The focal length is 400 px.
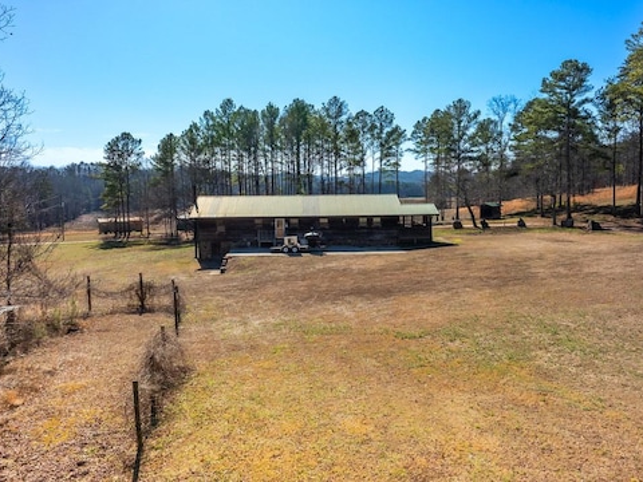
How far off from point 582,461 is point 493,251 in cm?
2117

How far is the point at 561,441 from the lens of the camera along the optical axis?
20.9 ft

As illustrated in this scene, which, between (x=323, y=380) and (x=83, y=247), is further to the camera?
(x=83, y=247)

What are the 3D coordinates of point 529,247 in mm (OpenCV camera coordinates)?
(13878, 394, 26310)

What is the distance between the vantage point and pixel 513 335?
36.7 feet

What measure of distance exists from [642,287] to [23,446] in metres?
19.3

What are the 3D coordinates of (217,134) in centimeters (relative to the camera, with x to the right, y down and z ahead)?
(-1342, -1380, 5126)

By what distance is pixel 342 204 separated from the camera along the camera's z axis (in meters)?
32.9

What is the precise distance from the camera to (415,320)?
42.2ft

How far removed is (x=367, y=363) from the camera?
32.1ft

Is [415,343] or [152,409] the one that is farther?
[415,343]

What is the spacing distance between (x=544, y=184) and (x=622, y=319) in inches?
1522

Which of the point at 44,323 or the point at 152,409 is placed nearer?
the point at 152,409

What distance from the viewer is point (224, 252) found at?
3075cm

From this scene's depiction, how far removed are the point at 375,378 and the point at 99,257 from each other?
32007 mm

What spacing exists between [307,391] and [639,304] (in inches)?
470

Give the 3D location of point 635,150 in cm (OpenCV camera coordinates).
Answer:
(4366, -1258, 5484)

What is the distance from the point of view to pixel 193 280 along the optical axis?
70.9 feet

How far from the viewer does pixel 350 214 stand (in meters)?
31.2

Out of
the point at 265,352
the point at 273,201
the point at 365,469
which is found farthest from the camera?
the point at 273,201

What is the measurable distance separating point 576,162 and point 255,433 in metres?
59.1

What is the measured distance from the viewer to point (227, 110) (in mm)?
51602

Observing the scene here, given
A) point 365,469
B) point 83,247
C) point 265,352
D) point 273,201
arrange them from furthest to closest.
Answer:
1. point 83,247
2. point 273,201
3. point 265,352
4. point 365,469
